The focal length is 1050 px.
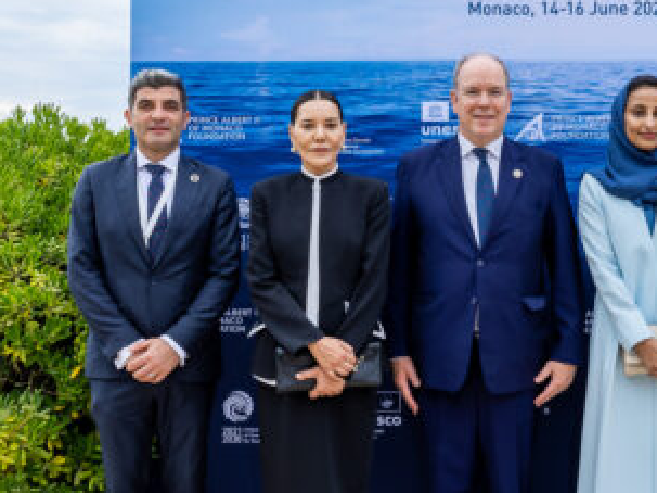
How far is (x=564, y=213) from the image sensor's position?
10.8 feet

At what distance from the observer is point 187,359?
11.0 feet

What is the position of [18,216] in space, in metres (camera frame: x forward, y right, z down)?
(3.98, -1.09, -0.11)

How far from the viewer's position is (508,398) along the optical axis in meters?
3.28

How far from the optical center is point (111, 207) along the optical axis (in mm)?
3388

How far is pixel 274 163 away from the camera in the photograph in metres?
3.80

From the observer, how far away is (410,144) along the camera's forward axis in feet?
12.2

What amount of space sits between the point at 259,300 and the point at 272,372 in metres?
0.22

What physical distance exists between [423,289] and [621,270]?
2.05 ft

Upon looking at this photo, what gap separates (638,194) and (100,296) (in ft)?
5.47

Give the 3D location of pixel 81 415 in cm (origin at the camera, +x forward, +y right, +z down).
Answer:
(394, -86, 60)

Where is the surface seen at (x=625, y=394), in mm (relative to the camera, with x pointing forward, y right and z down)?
(3123, 905, 453)

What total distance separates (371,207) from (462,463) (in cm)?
88

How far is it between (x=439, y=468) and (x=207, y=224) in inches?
42.0

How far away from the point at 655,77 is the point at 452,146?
28.0 inches

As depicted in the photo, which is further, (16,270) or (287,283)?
(16,270)

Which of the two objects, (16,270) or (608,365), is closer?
(608,365)

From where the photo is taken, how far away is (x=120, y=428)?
3411 mm

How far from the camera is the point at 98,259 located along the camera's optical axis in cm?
343

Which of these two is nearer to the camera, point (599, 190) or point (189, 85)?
point (599, 190)

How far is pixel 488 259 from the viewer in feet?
10.6
